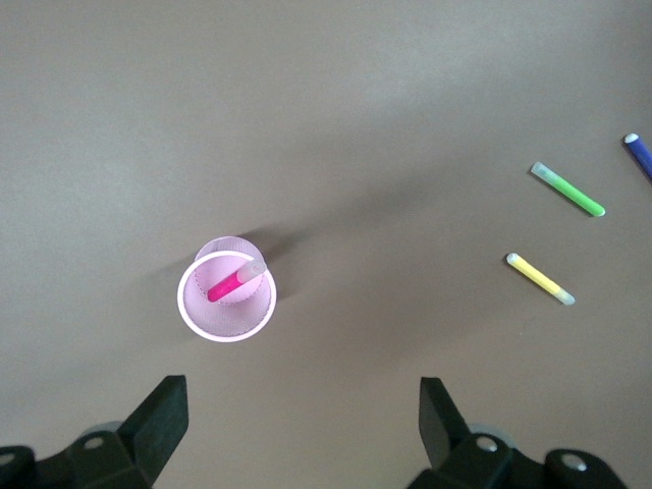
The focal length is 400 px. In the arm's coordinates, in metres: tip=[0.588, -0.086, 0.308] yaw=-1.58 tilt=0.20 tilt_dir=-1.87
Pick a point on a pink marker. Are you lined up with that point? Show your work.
Pink marker: pixel (252, 269)
Spot straight below the gripper: (273, 281)
Gap right in the picture ≈ -0.019 m
Gap up in the picture ≈ 0.016 m
Picture right, in the arm's axes = (cos(yaw), sin(yaw)) = (cos(-1.58), sin(-1.58)) = (-0.009, -1.000)
Picture up, in the arm's axes = (-sin(yaw), cos(yaw)) = (1.000, -0.009)
Move = gap right · picture right + gap up · picture up = -0.019 · (-0.009, -1.000) + 0.016 · (1.000, -0.009) = (0.016, 0.019) m
Target = tip + move = (0.588, -0.086) + (0.016, 0.019) = (0.604, -0.067) m
Length of the move = √(0.016² + 0.019²) = 0.025 m
Lined up (within 0.02 m)? 0.025 ≥ 0.02, so no
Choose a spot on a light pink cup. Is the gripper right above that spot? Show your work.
Light pink cup: pixel (234, 318)
Spot straight below the gripper: (273, 281)
Gap right in the picture ≈ -0.040 m
Gap up in the picture ≈ -0.049 m
Picture right, in the arm's axes = (cos(yaw), sin(yaw)) = (cos(-1.58), sin(-1.58)) = (-0.009, -1.000)
Picture up, in the arm's axes = (-sin(yaw), cos(yaw)) = (1.000, -0.009)
Move = gap right · picture right + gap up · picture up = -0.040 · (-0.009, -1.000) + (-0.049) · (1.000, -0.009) = (-0.049, 0.040) m
Target = tip + move = (0.588, -0.086) + (-0.049, 0.040) = (0.539, -0.046) m
Length of the move = √((-0.049)² + 0.040²) = 0.063 m
Lined up (within 0.02 m)? 0.063 ≥ 0.02, so no
